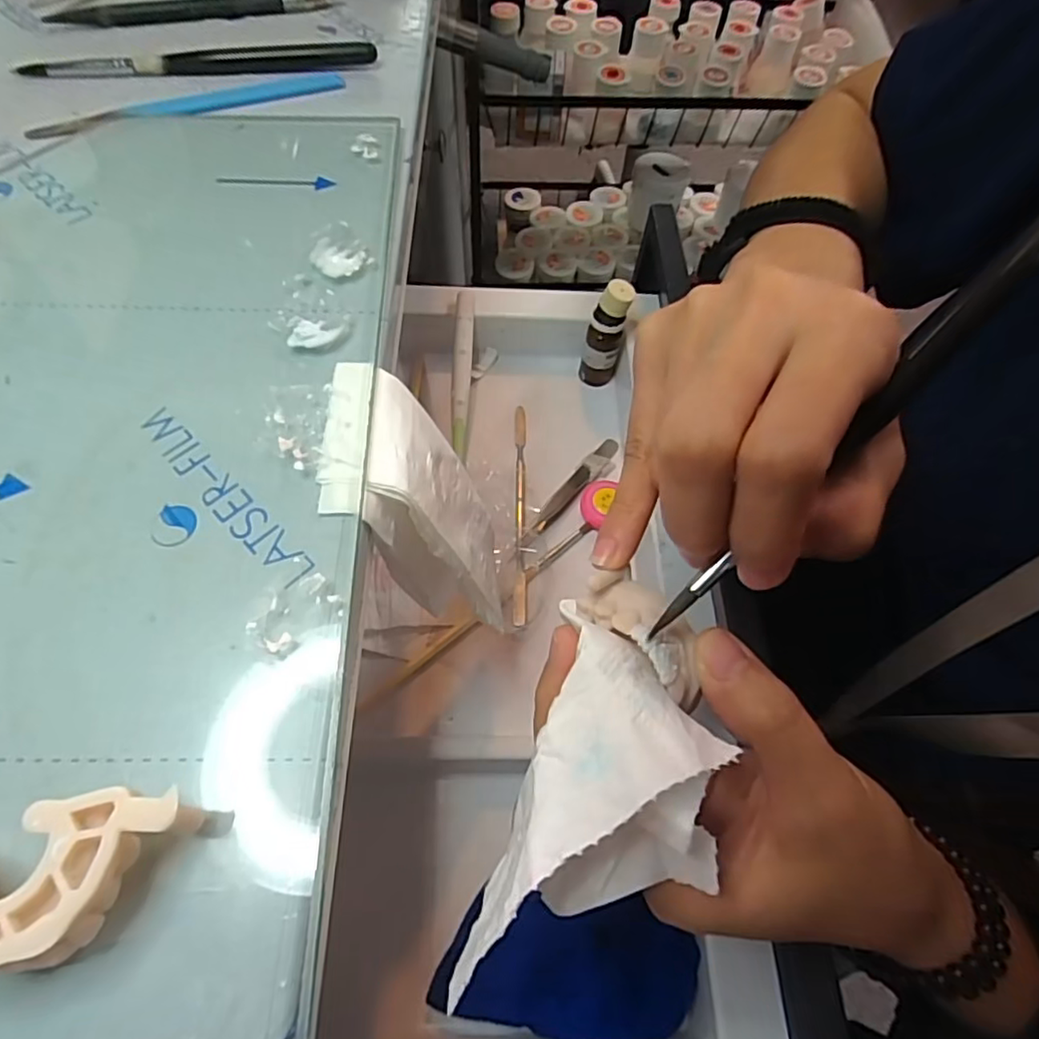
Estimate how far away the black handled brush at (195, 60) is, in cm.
29.5
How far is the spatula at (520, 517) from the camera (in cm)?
37.8
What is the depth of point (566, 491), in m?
0.380
